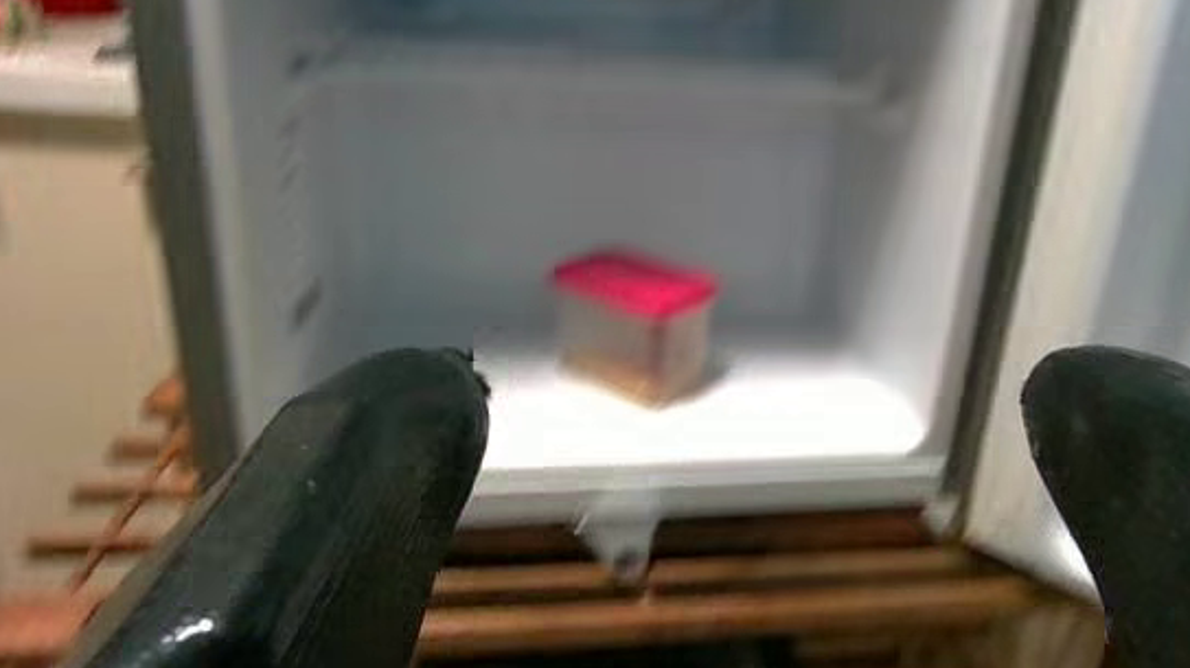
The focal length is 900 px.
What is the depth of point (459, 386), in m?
0.09
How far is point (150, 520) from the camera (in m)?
0.45
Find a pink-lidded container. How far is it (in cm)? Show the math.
Location: (632, 312)
Edge pixels: (560, 318), (708, 337)
Apparent size = sqrt((708 - 560)^2 + (337 - 318)^2) = 149 px
True size ≈ 8.7 cm
Depth = focal length * true size / apparent size = 900 * 8.7 / 149 = 52.6 cm
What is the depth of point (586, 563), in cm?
45.1
